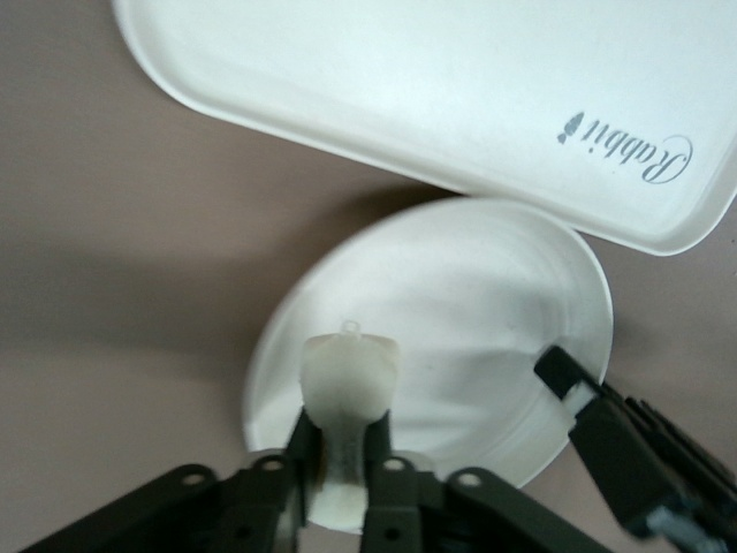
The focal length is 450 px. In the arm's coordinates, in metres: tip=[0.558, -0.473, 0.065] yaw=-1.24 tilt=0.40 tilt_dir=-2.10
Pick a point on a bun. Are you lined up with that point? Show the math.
Bun: at (343, 409)
Spot straight below the gripper: (344, 450)
Gap right in the picture ≈ -0.004 m
Gap up in the picture ≈ 0.035 m
Picture right, in the arm's axes = (cos(yaw), sin(yaw)) = (cos(-1.24), sin(-1.24)) = (0.325, -0.946)
Picture up, in the arm's axes = (-sin(yaw), cos(yaw)) = (0.946, 0.325)
Move = gap right * picture right + gap up * picture up = -0.004 * (0.325, -0.946) + 0.035 * (0.946, 0.325) = (0.032, 0.015) m
New position = tip + move = (0.558, -0.473) + (0.032, 0.015) = (0.590, -0.458) m
Length of the move = sqrt(0.032^2 + 0.015^2) = 0.035 m
Lined up (within 0.02 m)? 0.035 >= 0.02, so no
